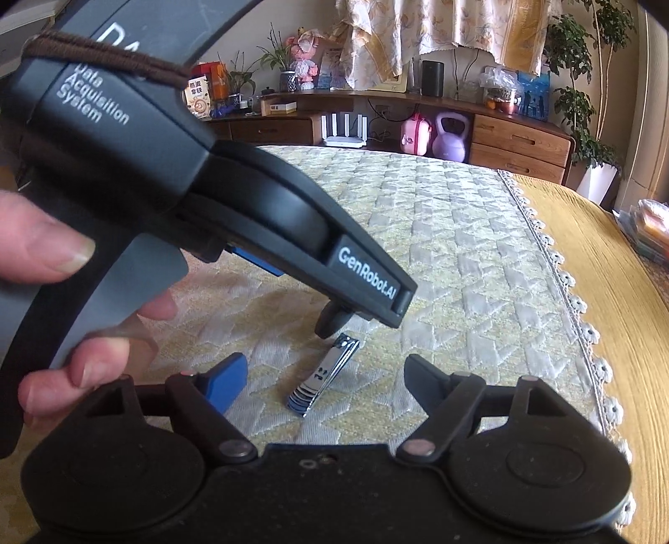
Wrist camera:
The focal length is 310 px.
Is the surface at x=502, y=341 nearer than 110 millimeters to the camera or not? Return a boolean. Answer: false
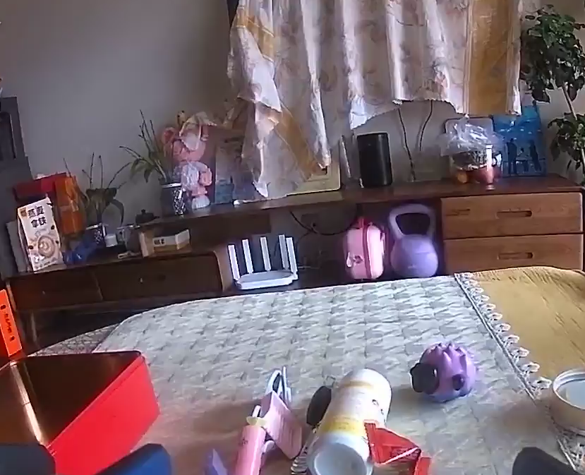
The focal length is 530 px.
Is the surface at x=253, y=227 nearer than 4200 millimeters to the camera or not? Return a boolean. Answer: true
